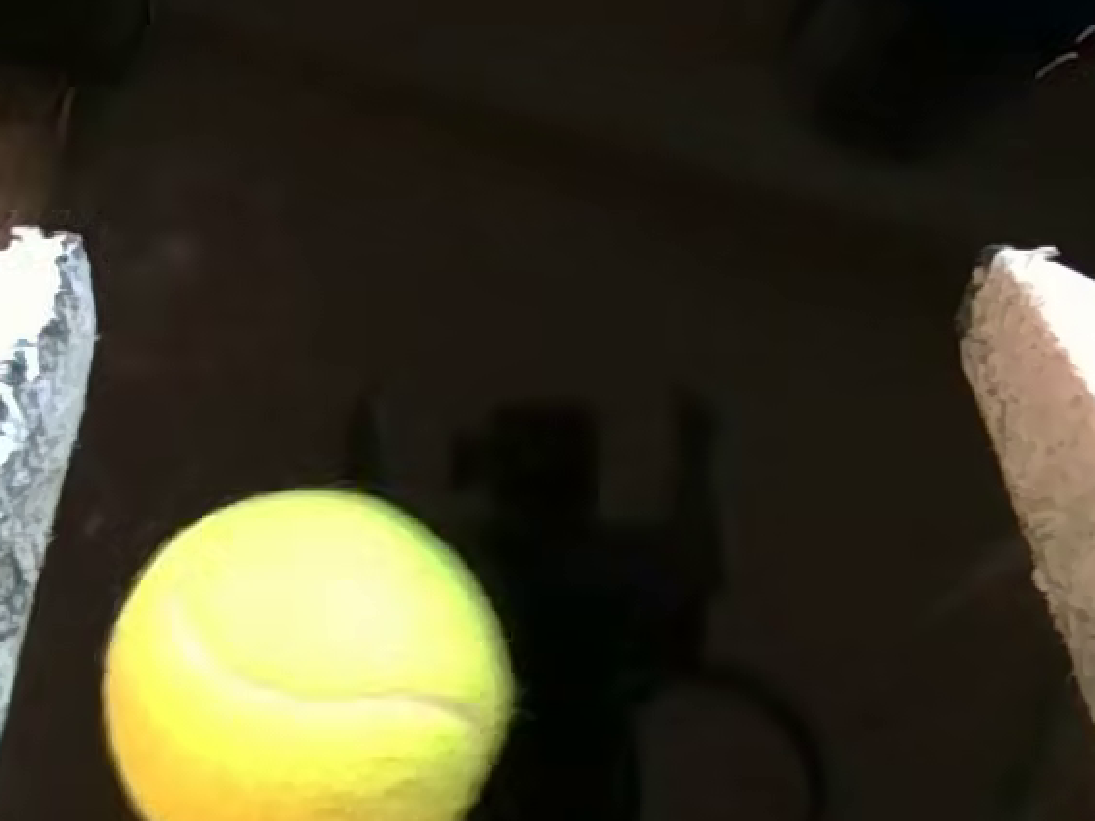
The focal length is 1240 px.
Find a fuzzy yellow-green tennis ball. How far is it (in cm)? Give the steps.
Location: (303, 673)
Opposite edges: (126, 603), (483, 781)
Span in pixels = sqrt((483 - 126)^2 + (781 - 603)^2) = 399 px
Actual span: about 6.6 cm
Depth = focal length * actual span / span in pixels = 1240 * 6.6 / 399 = 20.5 cm
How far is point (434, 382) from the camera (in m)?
0.259
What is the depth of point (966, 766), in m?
0.239
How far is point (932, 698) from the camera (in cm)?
24.2
